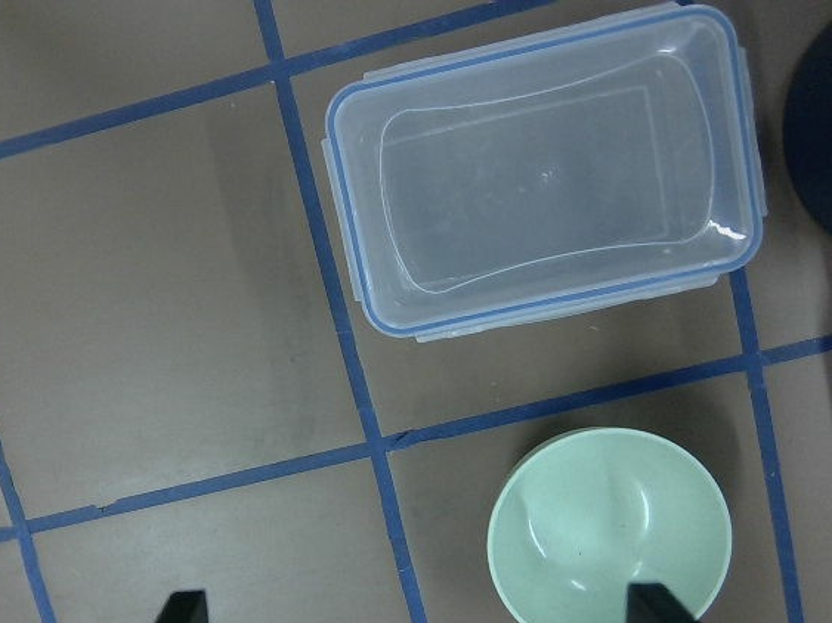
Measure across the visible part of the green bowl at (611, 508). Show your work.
Actual size: about 13.5 cm
Opposite edges: (499, 590), (716, 483)
Apparent size = sqrt((716 - 499)^2 + (590 - 483)^2) = 242 px
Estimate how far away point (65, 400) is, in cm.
44.9
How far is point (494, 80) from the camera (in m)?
0.359
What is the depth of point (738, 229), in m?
0.343
